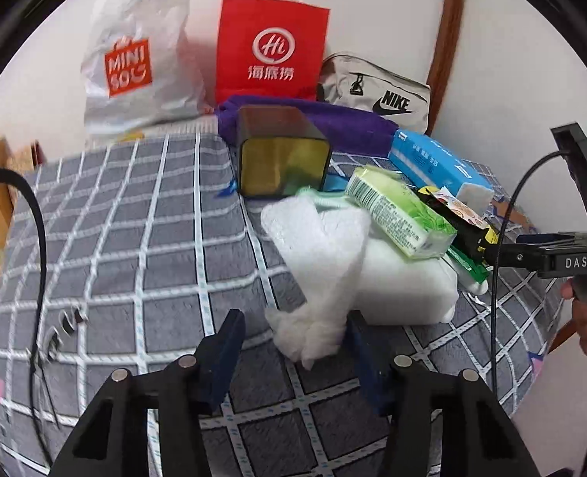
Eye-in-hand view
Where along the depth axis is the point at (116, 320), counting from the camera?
10.9 centimeters
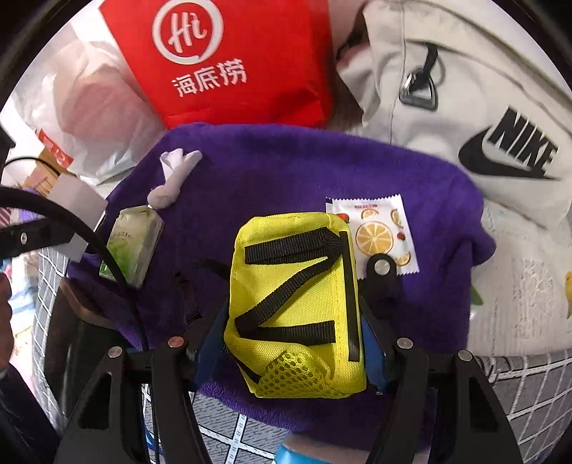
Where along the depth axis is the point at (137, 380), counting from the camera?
5.7 centimeters
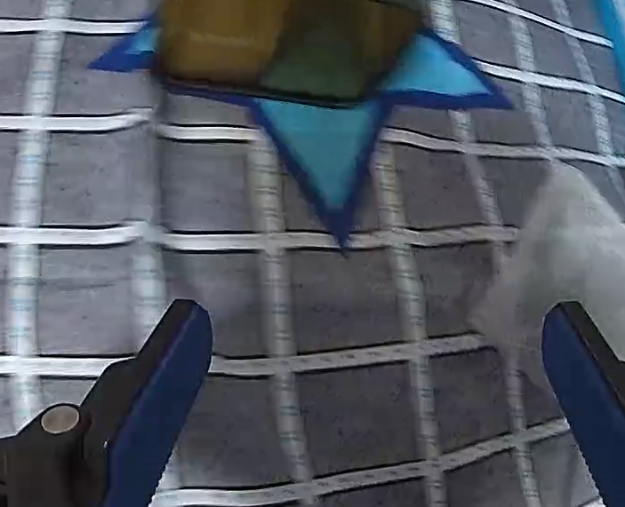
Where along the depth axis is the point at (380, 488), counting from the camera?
16.0 centimeters
